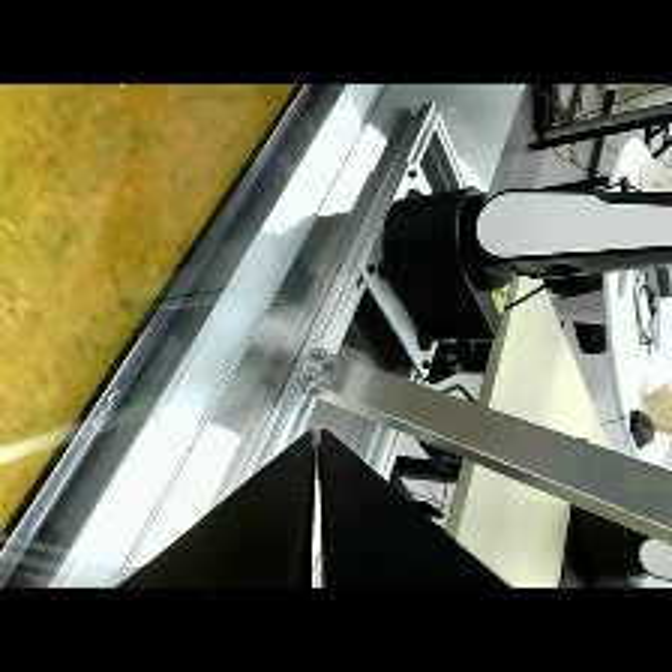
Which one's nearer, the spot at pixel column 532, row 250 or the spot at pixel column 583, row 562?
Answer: The spot at pixel column 532, row 250 is closest.
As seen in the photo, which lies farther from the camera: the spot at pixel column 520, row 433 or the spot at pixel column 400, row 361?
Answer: It would be the spot at pixel column 400, row 361.
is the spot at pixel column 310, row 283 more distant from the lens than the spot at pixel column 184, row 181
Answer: Yes.
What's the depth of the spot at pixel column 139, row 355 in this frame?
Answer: The camera is 0.448m from the spot at pixel column 139, row 355.
